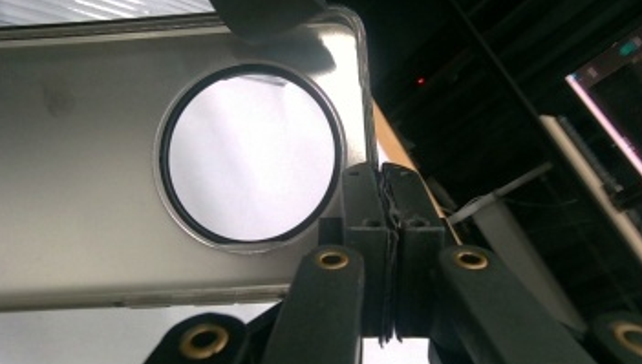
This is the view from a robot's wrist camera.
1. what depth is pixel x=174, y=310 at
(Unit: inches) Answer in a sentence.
It's 8.3 in away.
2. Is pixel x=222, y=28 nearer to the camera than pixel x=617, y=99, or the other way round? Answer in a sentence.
I'd say pixel x=222, y=28.
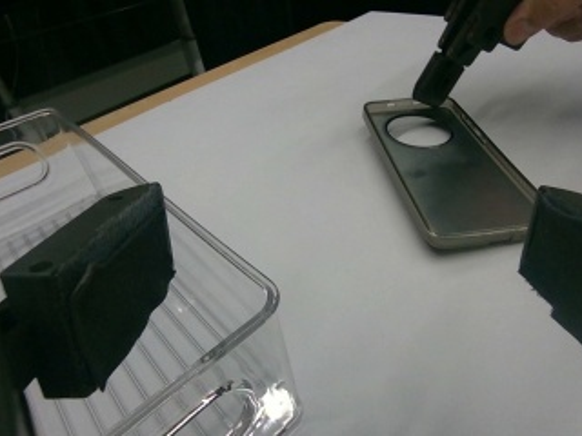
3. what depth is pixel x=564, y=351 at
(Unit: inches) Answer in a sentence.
It's 6.4 in away.
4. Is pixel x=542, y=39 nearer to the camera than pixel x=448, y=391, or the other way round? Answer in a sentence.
I'd say pixel x=448, y=391.
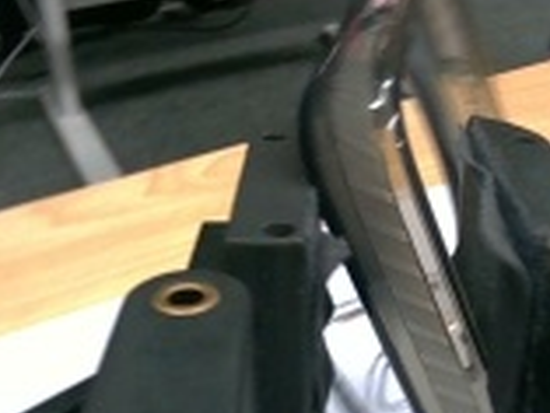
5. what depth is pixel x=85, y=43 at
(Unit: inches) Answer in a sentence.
It's 76.8 in away.
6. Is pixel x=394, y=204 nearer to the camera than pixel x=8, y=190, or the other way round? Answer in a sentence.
I'd say pixel x=394, y=204.
